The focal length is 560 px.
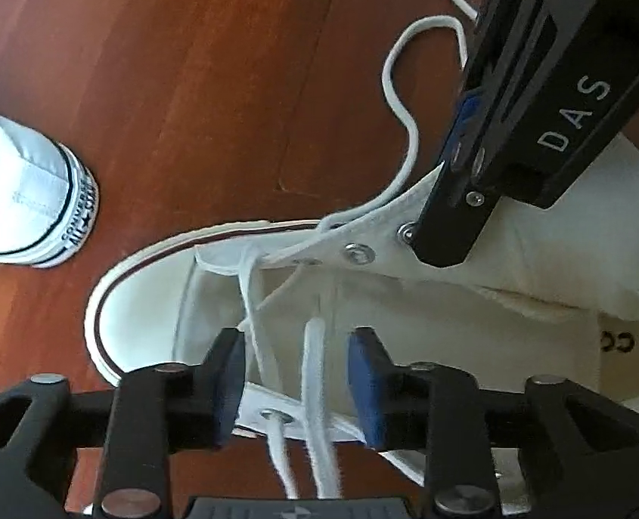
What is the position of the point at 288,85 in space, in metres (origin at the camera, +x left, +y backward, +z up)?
(0.015, -0.269, 0.085)

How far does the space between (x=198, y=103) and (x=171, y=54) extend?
0.039 meters

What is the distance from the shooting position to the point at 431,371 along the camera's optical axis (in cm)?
10.3

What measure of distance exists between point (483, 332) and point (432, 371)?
0.104 metres

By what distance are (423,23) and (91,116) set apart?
185mm

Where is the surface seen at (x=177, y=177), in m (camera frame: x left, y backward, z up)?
(0.070, -0.269, 0.040)

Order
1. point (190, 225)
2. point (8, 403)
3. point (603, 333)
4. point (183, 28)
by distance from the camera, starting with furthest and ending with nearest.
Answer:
point (183, 28)
point (190, 225)
point (603, 333)
point (8, 403)

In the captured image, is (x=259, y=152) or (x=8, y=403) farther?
(x=259, y=152)

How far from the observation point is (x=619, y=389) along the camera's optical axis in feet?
0.639

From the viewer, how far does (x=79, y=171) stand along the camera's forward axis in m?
0.257

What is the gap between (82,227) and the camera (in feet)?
0.849

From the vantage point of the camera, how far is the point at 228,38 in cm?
28.2

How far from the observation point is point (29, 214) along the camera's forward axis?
229mm

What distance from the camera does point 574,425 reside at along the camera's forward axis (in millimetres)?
78

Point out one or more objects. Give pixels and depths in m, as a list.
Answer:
- red-brown table (172, 9): 0.294 m
- cream high-top shoe (436, 312): 0.200 m

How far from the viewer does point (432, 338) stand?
199 mm

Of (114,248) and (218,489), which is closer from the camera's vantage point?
(218,489)
